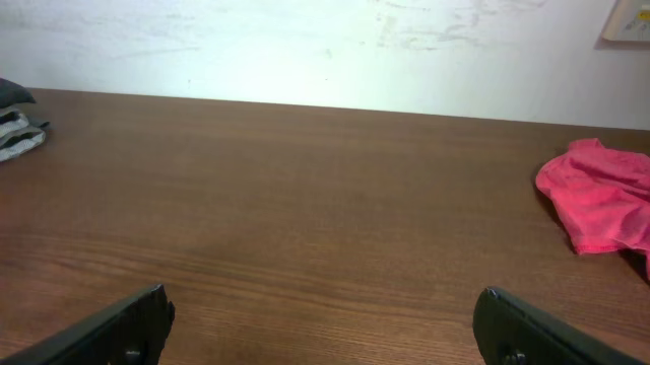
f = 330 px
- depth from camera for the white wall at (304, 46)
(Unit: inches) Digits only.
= 22.1
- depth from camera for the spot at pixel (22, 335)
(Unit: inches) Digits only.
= 9.9
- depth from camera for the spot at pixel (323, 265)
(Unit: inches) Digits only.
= 12.2
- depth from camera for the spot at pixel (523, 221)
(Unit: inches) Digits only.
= 14.4
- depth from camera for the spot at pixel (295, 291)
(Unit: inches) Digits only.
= 11.3
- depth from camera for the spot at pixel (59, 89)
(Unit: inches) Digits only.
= 26.4
